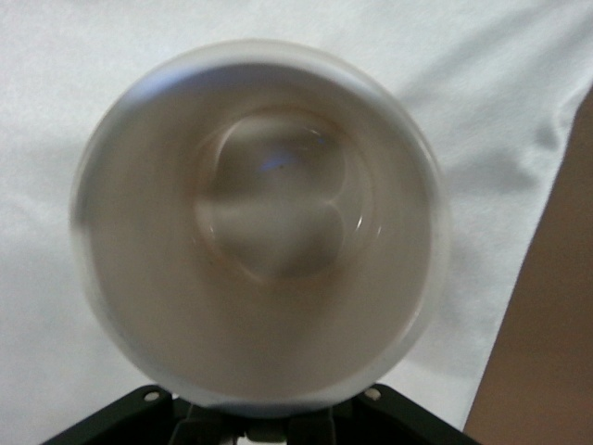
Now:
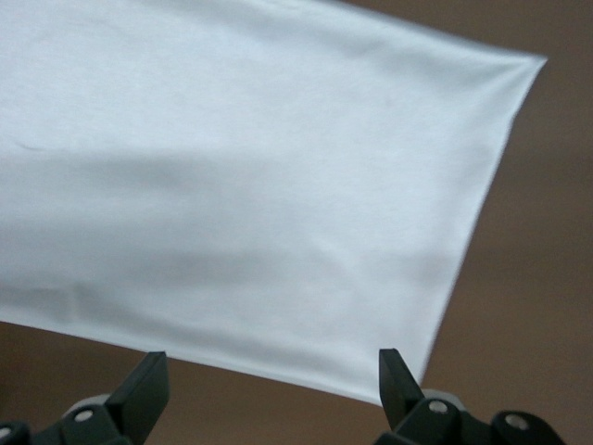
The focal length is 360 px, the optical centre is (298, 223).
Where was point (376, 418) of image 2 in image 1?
out of view
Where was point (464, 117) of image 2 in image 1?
[457, 120]
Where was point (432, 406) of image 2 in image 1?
on the gripper
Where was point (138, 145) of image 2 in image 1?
out of view
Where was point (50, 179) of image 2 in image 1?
out of view
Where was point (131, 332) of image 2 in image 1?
out of view
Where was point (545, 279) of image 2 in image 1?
out of view
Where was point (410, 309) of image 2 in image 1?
out of view
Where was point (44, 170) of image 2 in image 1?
out of view
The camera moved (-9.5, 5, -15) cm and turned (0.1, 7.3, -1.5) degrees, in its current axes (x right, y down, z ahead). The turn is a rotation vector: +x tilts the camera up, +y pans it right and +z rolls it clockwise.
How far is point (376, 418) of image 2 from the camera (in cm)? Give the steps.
Same point in image 1: out of view, so can't triangulate
Depth by eye ≈ 37.3 cm
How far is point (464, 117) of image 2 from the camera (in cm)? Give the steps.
Same point in image 1: (457, 120)
Lens distortion: small
Corrected for the turn = (457, 120) rotated by (-0.1, -7.3, 1.5) degrees = (407, 129)
Disparity in x = 407 − 464 = -57 px
Pixels from centre = 407 − 298 = 109 px
Depth = (focal length × move right − pixels from centre × move ahead) ÷ disparity = (360 × (-9.5) − 109 × (-15)) ÷ (-57) = (-3420 − (-1635)) ÷ (-57) = -1785 ÷ (-57) = 31.3 cm
